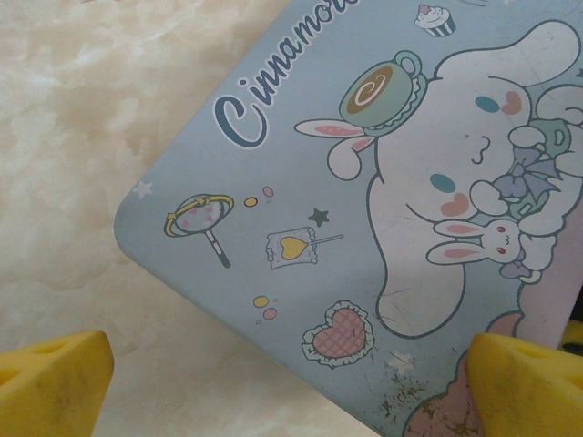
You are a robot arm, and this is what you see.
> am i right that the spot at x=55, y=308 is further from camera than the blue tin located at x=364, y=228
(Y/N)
Y
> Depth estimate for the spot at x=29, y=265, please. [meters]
The camera is 0.186 meters from the spot at x=29, y=265.
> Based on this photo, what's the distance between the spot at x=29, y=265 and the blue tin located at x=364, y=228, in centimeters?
17.8 centimeters or so.
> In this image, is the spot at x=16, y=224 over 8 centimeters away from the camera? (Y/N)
Y
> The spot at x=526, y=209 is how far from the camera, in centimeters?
Around 10.6 centimeters.
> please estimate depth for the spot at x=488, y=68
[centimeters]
About 12.1 centimeters from the camera.
